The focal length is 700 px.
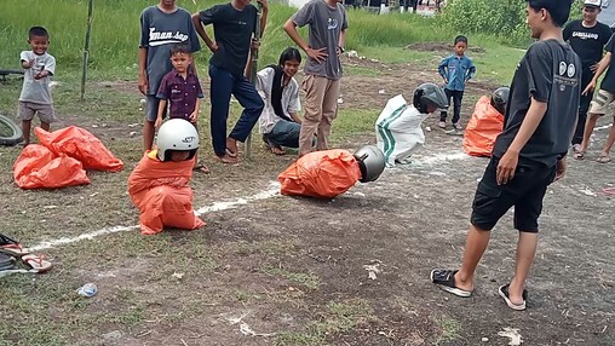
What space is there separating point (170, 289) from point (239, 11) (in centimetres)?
332

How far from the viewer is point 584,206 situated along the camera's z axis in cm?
644

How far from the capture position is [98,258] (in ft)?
14.0

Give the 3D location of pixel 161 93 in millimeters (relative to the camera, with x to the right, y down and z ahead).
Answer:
(-1222, -665, 5914)

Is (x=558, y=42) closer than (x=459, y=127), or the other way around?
(x=558, y=42)

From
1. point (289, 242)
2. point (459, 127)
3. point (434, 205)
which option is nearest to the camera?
point (289, 242)

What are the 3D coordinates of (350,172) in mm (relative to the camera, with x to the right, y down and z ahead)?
(352, -5, 5736)

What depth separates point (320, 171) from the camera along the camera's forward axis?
5679mm

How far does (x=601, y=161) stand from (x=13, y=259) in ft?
22.0

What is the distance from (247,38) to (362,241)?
2.55 metres

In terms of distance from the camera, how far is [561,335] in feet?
12.5

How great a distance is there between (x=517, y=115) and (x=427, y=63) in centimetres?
1491

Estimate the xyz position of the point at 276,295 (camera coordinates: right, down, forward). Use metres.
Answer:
(-0.17, 0.69, 3.98)

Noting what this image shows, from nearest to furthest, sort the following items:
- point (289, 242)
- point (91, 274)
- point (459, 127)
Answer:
1. point (91, 274)
2. point (289, 242)
3. point (459, 127)

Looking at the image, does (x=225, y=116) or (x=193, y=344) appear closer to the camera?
(x=193, y=344)

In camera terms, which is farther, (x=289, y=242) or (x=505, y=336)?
(x=289, y=242)

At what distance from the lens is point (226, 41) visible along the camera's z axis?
6504 millimetres

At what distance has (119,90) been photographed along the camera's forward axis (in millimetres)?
10320

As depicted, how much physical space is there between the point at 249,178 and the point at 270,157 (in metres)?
0.91

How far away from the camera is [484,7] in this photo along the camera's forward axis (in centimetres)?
3083

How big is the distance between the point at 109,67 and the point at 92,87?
6.27 ft

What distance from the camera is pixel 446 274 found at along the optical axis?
433 cm

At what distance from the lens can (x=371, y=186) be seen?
254 inches
